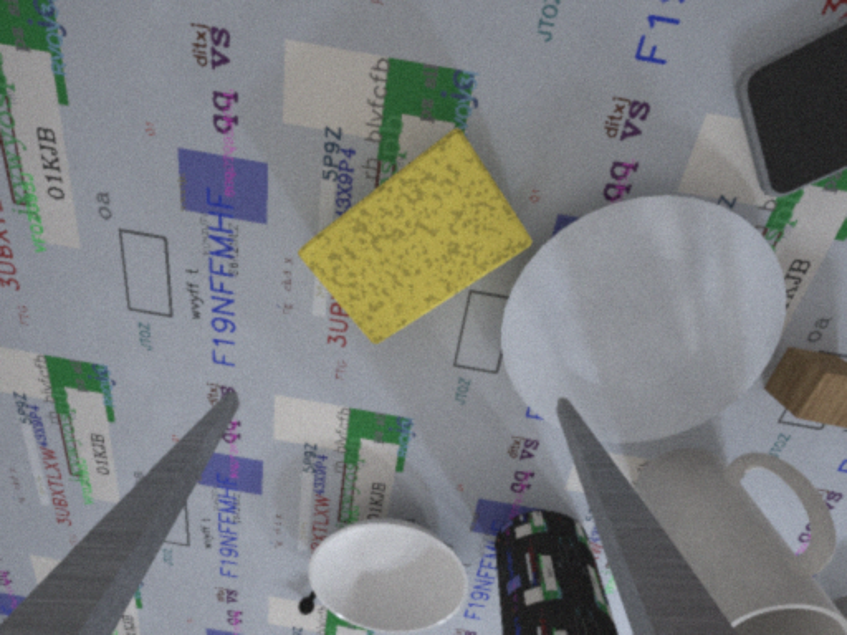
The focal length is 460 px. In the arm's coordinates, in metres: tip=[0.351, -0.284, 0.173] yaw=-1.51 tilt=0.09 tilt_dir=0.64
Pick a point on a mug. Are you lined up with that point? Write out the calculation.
Mug: at (745, 541)
Spot straight below the gripper: (422, 281)
Offset right in the picture ≈ 0.183 m
Offset up in the picture ≈ -0.132 m
Picture right, in the arm's axes = (cos(yaw), sin(yaw)) = (cos(-1.51), sin(-1.51)) = (0.061, -0.998)
Picture up, in the arm's axes = (-sin(yaw), cos(yaw)) = (0.998, 0.061)
Move = offset right × picture right + offset up × picture up = 0.183 × (0.061, -0.998) + (-0.132) × (0.998, 0.061) = (-0.121, -0.191) m
Goal = tip + move = (0.351, -0.284) + (-0.121, -0.191) = (0.230, -0.475) m
Distance to move = √((-0.121)² + (-0.191)²) = 0.226 m
Lined up (within 0.02 m)? 0.226 ≥ 0.02, so no
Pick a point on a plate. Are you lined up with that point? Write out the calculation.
Plate: at (644, 318)
Spot straight below the gripper: (422, 281)
Offset right in the picture ≈ 0.135 m
Offset up in the picture ≈ -0.031 m
Picture right, in the arm's axes = (cos(yaw), sin(yaw)) = (cos(-1.51), sin(-1.51)) = (0.061, -0.998)
Picture up, in the arm's axes = (-sin(yaw), cos(yaw)) = (0.998, 0.061)
Move = offset right × picture right + offset up × picture up = 0.135 × (0.061, -0.998) + (-0.031) × (0.998, 0.061) = (-0.023, -0.137) m
Goal = tip + move = (0.351, -0.284) + (-0.023, -0.137) = (0.328, -0.421) m
Distance to move = √((-0.023)² + (-0.137)²) = 0.139 m
Lined up (within 0.02 m)? 0.139 ≥ 0.02, so no
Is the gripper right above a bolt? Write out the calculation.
Bolt: at (306, 604)
Spot straight below the gripper: (422, 281)
Offset right in the picture ≈ -0.102 m
Offset up in the picture ≈ -0.317 m
Picture right, in the arm's axes = (cos(yaw), sin(yaw)) = (cos(-1.51), sin(-1.51)) = (0.061, -0.998)
Picture up, in the arm's axes = (-sin(yaw), cos(yaw)) = (0.998, 0.061)
Move = offset right × picture right + offset up × picture up = -0.102 × (0.061, -0.998) + (-0.317) × (0.998, 0.061) = (-0.323, 0.082) m
Goal = tip + move = (0.351, -0.284) + (-0.323, 0.082) = (0.028, -0.202) m
Distance to move = √((-0.323)² + 0.082²) = 0.333 m
Lined up (within 0.02 m)? 0.333 ≥ 0.02, so no
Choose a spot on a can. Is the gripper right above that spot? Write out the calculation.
Can: at (550, 577)
Spot straight below the gripper: (422, 281)
Offset right in the picture ≈ 0.087 m
Offset up in the picture ≈ -0.195 m
Picture right, in the arm's axes = (cos(yaw), sin(yaw)) = (cos(-1.51), sin(-1.51)) = (0.061, -0.998)
Picture up, in the arm's axes = (-sin(yaw), cos(yaw)) = (0.998, 0.061)
Move = offset right × picture right + offset up × picture up = 0.087 × (0.061, -0.998) + (-0.195) × (0.998, 0.061) = (-0.189, -0.099) m
Goal = tip + move = (0.351, -0.284) + (-0.189, -0.099) = (0.162, -0.383) m
Distance to move = √((-0.189)² + (-0.099)²) = 0.213 m
Lined up (within 0.02 m)? 0.213 ≥ 0.02, so no
